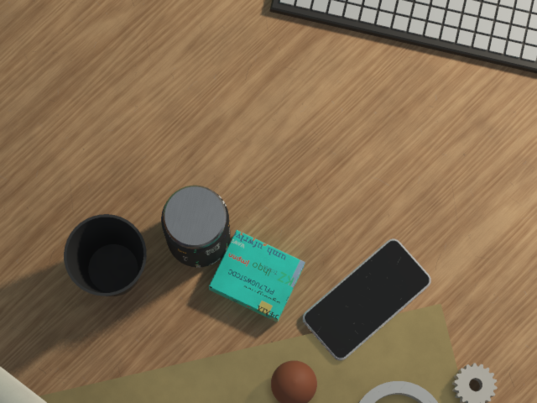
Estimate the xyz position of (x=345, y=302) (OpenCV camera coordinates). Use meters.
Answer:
(0.086, 0.113, 1.743)

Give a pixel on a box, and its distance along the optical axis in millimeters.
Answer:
[257, 275], 1731 millimeters

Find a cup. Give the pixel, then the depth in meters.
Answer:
(105, 255), 1.756 meters

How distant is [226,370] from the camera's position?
1736 mm

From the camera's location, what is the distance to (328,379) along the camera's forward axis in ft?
5.69

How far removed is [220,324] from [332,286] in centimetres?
13.3

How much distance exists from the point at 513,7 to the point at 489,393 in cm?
44.5

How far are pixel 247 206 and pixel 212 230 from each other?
14.3 centimetres

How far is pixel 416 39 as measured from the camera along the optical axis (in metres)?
1.80

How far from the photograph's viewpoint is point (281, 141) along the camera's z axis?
1.79 metres

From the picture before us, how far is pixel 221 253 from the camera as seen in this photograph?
173.0 cm

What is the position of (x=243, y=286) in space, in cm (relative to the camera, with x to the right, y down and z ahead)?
(-2.7, 9.4, 172.9)

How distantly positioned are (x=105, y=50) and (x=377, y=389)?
19.60 inches

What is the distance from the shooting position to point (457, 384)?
171.4 cm

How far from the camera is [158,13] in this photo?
5.957ft

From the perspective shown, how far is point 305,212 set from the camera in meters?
1.77
